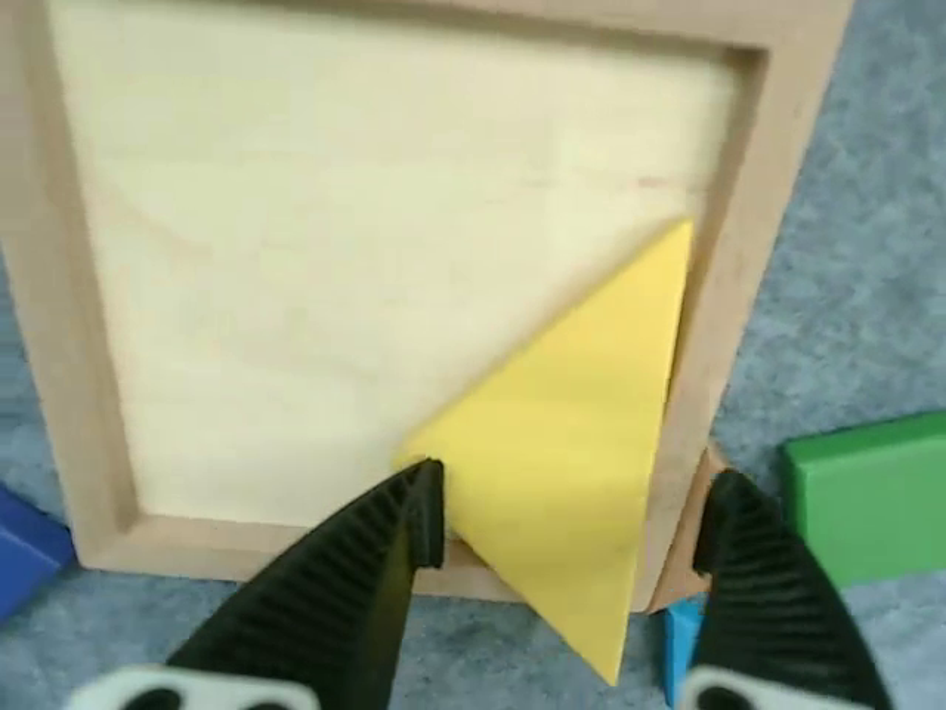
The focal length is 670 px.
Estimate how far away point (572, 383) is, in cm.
11.7
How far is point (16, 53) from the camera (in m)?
0.093
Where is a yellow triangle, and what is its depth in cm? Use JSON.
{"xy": [577, 474], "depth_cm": 12.6}
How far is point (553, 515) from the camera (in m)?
0.130
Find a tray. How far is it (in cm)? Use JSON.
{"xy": [772, 207], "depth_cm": 10.3}
